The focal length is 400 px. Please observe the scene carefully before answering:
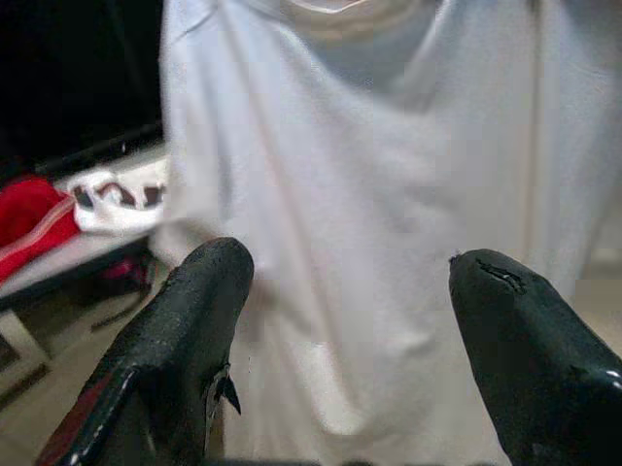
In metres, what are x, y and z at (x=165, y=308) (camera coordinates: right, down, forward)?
(-0.026, 0.013, 0.067)

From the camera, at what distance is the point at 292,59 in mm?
305

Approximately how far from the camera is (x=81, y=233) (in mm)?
517

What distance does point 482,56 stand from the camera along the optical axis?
0.288 m

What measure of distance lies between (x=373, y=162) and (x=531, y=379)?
0.262m

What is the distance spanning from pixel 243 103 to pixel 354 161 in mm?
101

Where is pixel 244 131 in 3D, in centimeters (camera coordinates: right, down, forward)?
(-5.7, -8.3, 32.2)

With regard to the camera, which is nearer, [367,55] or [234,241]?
[234,241]

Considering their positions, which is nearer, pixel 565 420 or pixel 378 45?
pixel 565 420

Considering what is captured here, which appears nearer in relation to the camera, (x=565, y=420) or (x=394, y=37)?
(x=565, y=420)

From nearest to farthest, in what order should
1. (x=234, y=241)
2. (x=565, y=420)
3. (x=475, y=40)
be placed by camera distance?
(x=565, y=420) → (x=234, y=241) → (x=475, y=40)

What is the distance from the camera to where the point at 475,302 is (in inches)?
3.41

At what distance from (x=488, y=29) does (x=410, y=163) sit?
0.109 metres

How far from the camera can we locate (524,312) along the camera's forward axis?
0.070 m

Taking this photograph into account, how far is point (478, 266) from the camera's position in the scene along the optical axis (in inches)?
3.40

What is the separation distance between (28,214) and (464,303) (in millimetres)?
584

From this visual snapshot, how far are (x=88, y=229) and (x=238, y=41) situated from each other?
345 mm

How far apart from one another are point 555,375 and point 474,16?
29.0 cm

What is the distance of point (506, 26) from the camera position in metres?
0.278

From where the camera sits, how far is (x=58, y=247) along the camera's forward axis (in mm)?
487

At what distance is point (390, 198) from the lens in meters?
0.323

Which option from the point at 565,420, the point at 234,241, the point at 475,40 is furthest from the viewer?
the point at 475,40

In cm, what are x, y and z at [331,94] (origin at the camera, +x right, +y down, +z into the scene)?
(1.4, -10.8, 30.7)
